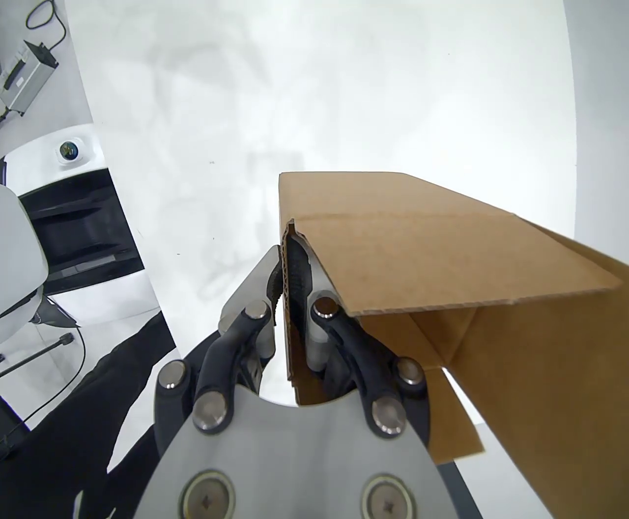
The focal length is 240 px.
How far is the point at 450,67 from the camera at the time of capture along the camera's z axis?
10.34 inches

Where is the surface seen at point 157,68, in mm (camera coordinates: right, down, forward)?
(-171, -212, 259)

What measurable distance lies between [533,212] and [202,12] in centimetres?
47.9

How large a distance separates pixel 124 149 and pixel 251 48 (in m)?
0.194

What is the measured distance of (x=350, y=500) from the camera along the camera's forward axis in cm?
4.4

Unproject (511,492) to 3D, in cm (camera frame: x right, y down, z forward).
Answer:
(111.9, 129.8, 109.0)

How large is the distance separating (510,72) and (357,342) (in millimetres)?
390

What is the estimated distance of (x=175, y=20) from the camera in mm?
246

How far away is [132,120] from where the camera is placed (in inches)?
10.75

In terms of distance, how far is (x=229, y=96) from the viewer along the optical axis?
0.269m

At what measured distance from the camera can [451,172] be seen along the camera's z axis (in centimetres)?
29.2

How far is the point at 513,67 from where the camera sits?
0.849 feet

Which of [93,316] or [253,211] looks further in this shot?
[93,316]

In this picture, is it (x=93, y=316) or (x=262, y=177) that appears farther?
(x=93, y=316)

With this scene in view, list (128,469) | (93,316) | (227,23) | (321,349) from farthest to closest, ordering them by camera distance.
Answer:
(93,316)
(128,469)
(227,23)
(321,349)

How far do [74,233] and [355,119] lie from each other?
82.2cm

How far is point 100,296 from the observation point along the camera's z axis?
700mm
